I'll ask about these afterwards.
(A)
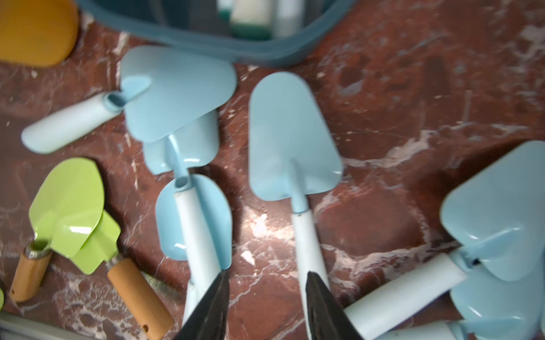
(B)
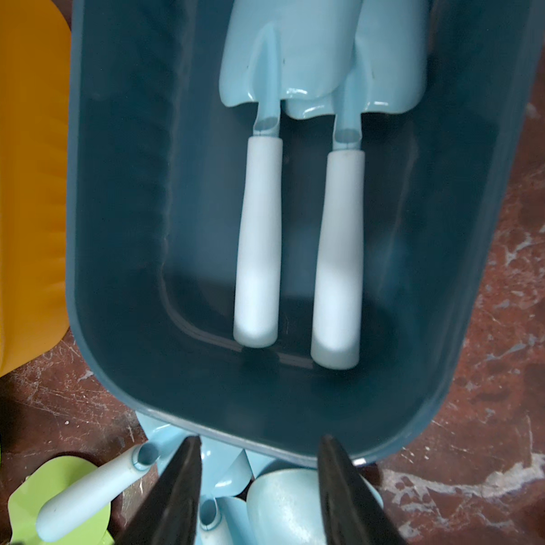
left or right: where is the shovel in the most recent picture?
right
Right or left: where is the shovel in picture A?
left
